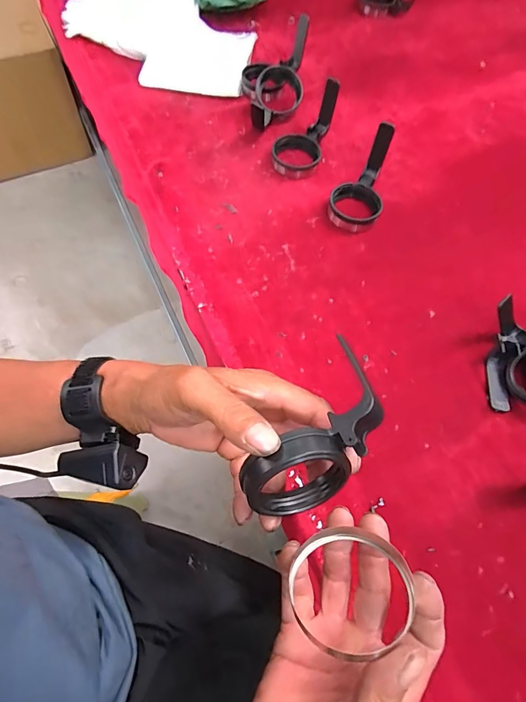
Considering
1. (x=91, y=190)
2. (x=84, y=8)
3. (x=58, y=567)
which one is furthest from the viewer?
(x=91, y=190)

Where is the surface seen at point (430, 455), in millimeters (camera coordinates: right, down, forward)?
(175, 111, 410)

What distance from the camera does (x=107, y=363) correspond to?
30.2 centimetres

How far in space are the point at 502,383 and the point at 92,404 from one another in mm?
420

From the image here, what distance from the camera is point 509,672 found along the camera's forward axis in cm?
32.5

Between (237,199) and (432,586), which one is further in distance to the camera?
(237,199)

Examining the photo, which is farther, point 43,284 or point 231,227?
point 43,284

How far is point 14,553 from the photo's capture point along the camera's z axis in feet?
0.968

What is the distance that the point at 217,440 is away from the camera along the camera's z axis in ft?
1.016

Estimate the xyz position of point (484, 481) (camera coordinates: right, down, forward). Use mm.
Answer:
(227, 135, 400)

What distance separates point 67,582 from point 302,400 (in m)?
0.267

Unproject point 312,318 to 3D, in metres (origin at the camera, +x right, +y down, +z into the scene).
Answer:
(0.059, -0.037, 0.480)

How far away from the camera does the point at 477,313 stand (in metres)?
0.491

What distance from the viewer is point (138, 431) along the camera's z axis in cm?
31.4

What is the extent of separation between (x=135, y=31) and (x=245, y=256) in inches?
18.86

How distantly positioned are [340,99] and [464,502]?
2.073ft

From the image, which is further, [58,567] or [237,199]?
[237,199]

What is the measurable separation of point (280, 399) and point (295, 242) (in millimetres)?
312

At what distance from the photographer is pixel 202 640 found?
0.398 metres

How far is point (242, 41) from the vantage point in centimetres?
73.9

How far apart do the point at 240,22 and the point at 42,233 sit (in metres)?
0.963

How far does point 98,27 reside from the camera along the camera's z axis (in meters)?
0.702

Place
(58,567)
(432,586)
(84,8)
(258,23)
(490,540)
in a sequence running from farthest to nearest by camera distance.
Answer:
(258,23) > (84,8) > (490,540) > (58,567) > (432,586)
